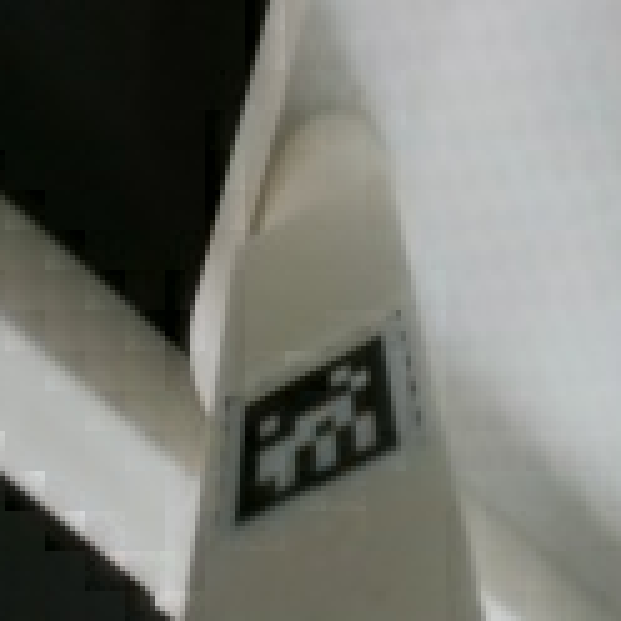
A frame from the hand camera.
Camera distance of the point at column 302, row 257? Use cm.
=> 13.4
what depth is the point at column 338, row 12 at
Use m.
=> 0.175
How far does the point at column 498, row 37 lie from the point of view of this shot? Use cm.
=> 17.5
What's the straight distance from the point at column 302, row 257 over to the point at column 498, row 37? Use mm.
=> 65
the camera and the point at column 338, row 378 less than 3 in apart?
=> no
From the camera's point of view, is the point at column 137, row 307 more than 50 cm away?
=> no
